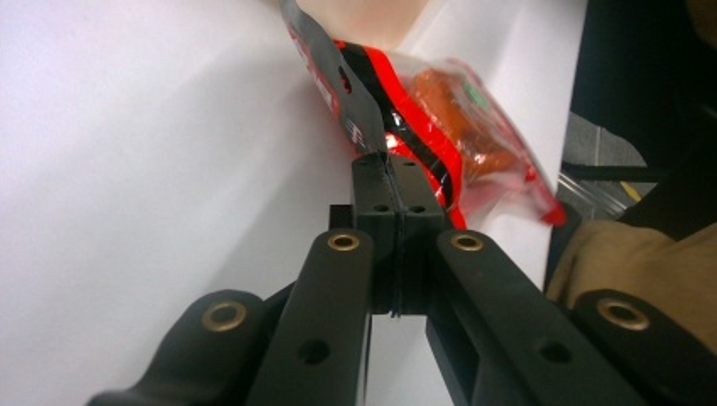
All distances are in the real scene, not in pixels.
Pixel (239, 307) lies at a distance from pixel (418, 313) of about 48 mm.
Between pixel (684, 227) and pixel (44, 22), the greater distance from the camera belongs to pixel (684, 227).
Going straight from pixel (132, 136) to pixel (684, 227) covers 472 mm.
